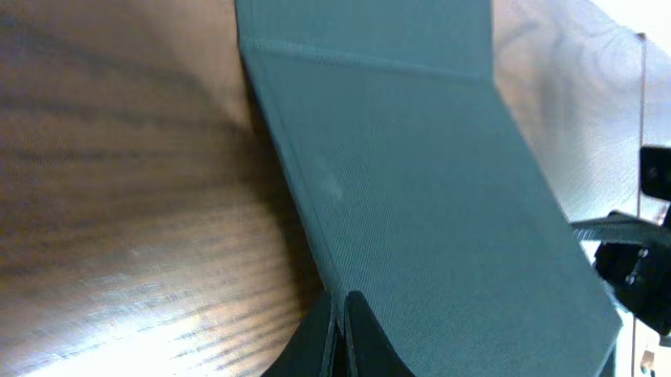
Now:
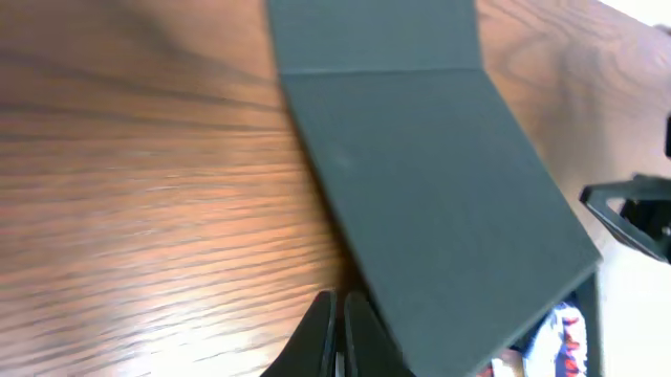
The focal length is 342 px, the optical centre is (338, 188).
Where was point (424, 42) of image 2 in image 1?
[400, 16]
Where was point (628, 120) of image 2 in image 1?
[604, 125]
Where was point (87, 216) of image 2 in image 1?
out of view
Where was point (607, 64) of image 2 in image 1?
[590, 63]
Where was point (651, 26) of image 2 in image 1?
[626, 26]
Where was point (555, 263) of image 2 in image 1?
[569, 329]
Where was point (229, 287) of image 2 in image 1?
out of view
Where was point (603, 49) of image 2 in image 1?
[587, 46]
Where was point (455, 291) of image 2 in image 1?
out of view
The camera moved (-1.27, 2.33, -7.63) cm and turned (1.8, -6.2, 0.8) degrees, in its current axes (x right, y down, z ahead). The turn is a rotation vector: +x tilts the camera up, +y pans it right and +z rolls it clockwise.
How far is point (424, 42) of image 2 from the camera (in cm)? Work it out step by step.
Same point in image 1: (400, 16)
Lens distortion: small
Without the rotation = (400, 16) rotated by (-1.8, 6.2, -0.8) degrees = (435, 24)
Parallax in y = 24 - 42 = -18 px
Pixels from centre = 24 - 188 = -164 px
Depth = (focal length · move down - pixels from centre · move ahead) / parallax = (342 · 2.33 - (-164) · (-7.63)) / (-18) = (796.86 - 1251.32) / (-18) = -454.46 / (-18) = 25.2 cm
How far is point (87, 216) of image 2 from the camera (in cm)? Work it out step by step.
Same point in image 1: out of view, so can't triangulate
Depth by eye ≈ 14.2 cm
